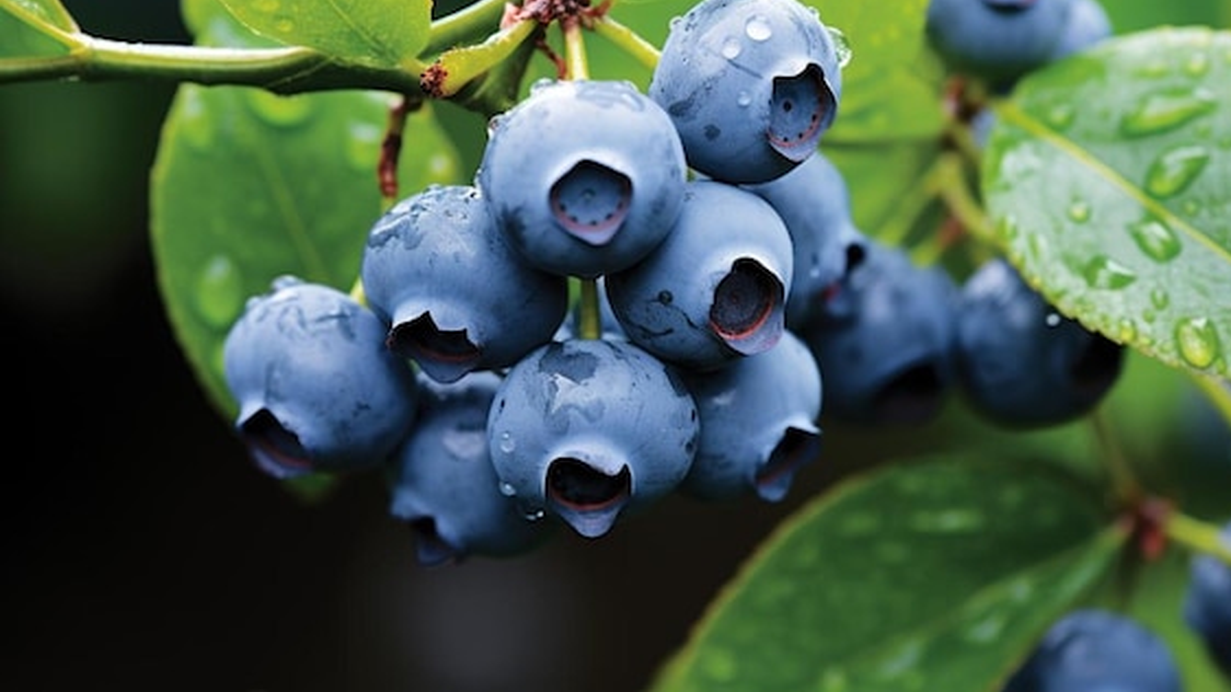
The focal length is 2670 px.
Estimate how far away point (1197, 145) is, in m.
0.204
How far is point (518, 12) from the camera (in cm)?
18.4
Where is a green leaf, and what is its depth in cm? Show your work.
Position in the image: (266, 191)
Opposite edges: (169, 318), (353, 90)
Apparent size = sqrt((353 - 169)^2 + (318 - 90)^2) = 293 px
Physical size ≈ 2.5 cm
Depth = focal length * physical size / apparent size = 2670 * 2.5 / 293 = 22.8 cm
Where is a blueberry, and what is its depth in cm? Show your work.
Position in the image: (590, 432)
Opposite edges: (489, 443), (697, 419)
Apparent size = sqrt((697 - 489)^2 + (443 - 419)^2) = 209 px
Physical size ≈ 1.4 cm
Depth = focal length * physical size / apparent size = 2670 * 1.4 / 209 = 17.9 cm
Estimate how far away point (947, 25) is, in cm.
21.8
